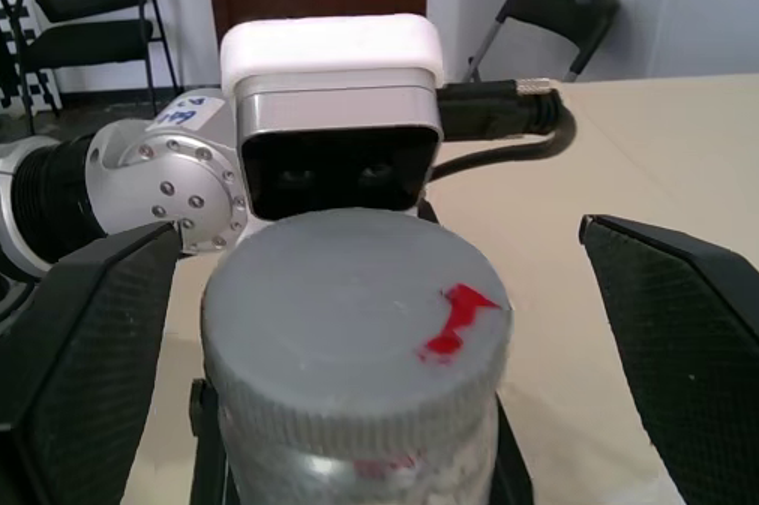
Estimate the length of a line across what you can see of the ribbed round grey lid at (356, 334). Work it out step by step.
Actual span ~ 4.2 cm
Edge pixels: (203, 334), (509, 334)
Span in the image = 509 - 203 = 306 px
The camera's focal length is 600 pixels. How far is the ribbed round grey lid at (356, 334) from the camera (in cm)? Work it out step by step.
Depth = focal length * actual span / span in the image = 600 * 4.2 / 306 = 8.2 cm
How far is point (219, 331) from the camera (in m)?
0.082
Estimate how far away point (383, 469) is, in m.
0.071
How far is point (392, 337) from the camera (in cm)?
7.4
